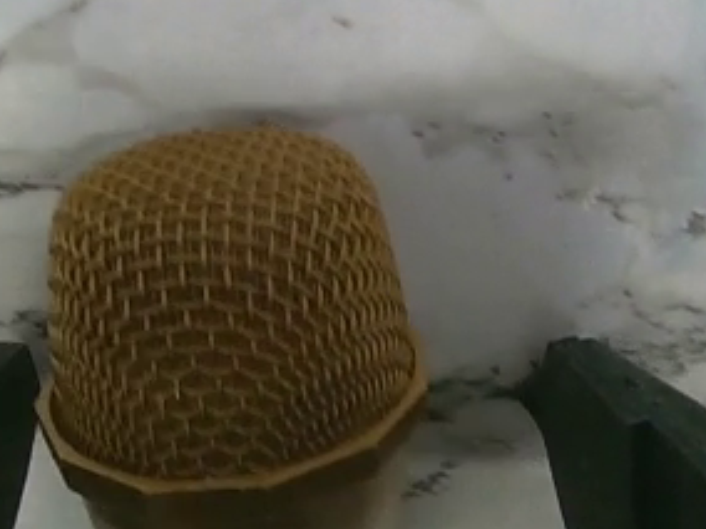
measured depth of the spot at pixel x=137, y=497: 11.7cm
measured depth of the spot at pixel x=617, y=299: 14.9cm
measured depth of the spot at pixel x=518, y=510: 16.4cm
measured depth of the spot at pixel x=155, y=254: 11.6cm
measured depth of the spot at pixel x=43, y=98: 14.0cm
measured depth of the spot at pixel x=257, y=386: 11.6cm
